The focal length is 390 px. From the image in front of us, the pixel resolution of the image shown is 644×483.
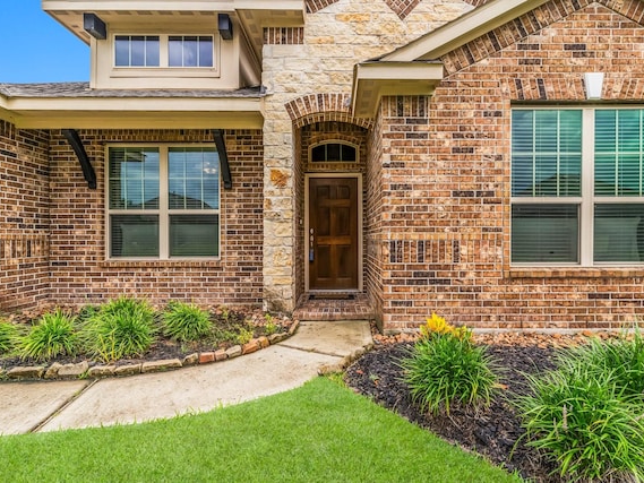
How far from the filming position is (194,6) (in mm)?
6150

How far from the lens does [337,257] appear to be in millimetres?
7400

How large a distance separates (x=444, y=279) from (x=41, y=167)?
6641 mm

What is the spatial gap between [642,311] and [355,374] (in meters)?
3.70

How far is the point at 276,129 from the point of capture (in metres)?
5.84

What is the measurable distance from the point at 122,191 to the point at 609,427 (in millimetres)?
7067

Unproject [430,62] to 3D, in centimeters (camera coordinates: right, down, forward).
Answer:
(120, -198, 424)

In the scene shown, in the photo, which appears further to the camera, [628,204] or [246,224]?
[246,224]

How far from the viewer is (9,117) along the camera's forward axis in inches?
234

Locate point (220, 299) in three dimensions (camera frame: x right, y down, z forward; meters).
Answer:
(-1.72, 0.98, 6.62)

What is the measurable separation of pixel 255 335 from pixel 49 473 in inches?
103

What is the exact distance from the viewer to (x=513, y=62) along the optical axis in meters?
4.58

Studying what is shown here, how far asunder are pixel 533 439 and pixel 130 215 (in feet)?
21.5

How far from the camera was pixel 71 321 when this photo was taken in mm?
4608

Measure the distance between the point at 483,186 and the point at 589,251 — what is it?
1559 millimetres

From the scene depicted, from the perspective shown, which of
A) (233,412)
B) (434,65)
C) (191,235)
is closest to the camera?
(233,412)

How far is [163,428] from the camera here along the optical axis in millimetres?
2710

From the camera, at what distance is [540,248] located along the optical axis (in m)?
4.73

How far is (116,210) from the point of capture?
6.75 meters

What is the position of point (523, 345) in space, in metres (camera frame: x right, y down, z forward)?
(2.22, 1.15, 4.18)

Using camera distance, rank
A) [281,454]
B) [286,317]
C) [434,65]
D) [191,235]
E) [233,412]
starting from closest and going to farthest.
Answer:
1. [281,454]
2. [233,412]
3. [434,65]
4. [286,317]
5. [191,235]

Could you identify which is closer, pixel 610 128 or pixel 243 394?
pixel 243 394

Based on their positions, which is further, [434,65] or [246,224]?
[246,224]
